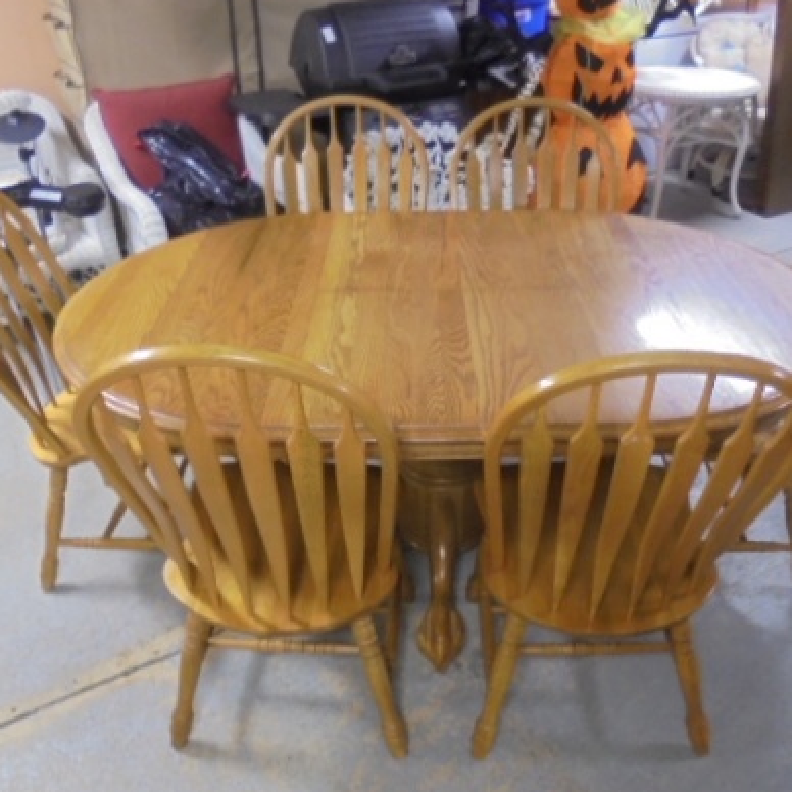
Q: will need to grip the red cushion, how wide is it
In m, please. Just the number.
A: 0.43
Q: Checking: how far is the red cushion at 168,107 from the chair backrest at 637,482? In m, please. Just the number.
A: 2.46
